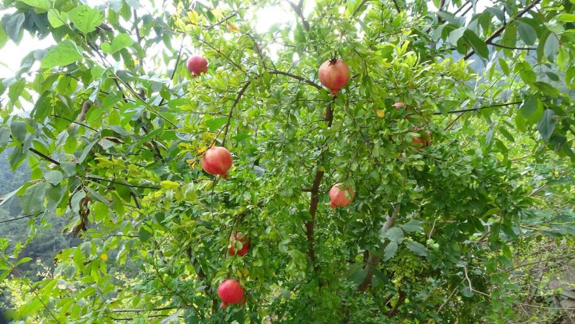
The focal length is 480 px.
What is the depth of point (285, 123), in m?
1.242
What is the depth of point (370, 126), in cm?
123.7
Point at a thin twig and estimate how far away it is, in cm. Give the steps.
Pixel: (232, 109)
Endpoints: (221, 145), (248, 80)
Size in pixels = √((248 − 221)² + (145 − 80)²) = 70 px
Real size ≈ 17.0 cm
Distance from the camera = focal length × real size ÷ size in pixels = 480 × 17.0 ÷ 70 = 116.6 cm
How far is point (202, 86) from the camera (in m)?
1.215
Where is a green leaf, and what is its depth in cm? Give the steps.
Pixel: (61, 55)
Endpoints: (40, 65), (77, 48)
Size in pixels = √((77 − 40)² + (65 − 48)²) = 41 px
Real size ≈ 10.0 cm
Distance from the camera = focal length × real size ÷ size in pixels = 480 × 10.0 ÷ 41 = 117.1 cm
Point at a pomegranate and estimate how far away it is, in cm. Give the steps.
Pixel: (334, 74)
Endpoints: (332, 58), (335, 94)
Size in pixels = √((335 − 332)² + (94 − 58)²) = 36 px
Real size ≈ 8.1 cm
Distance from the camera = focal length × real size ÷ size in pixels = 480 × 8.1 ÷ 36 = 108.0 cm
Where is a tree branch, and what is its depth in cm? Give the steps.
Pixel: (317, 200)
Endpoints: (319, 285), (330, 102)
Size in pixels = √((330 − 319)² + (285 − 102)²) = 183 px
Real size ≈ 57.0 cm
Distance from the camera = focal length × real size ÷ size in pixels = 480 × 57.0 ÷ 183 = 149.5 cm
